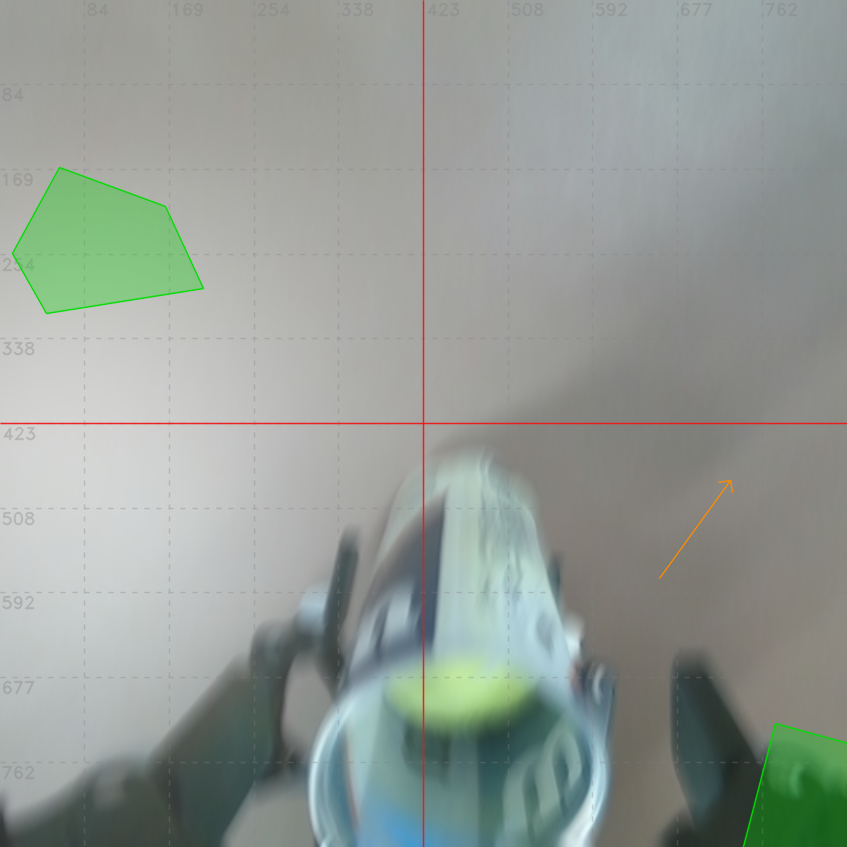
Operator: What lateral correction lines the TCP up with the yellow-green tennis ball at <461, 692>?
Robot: left: 0.9 centimetres
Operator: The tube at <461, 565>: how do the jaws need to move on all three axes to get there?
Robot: left: 0.8 centimetres, then up: 0.3 centimetres, then forward: 7.4 centimetres
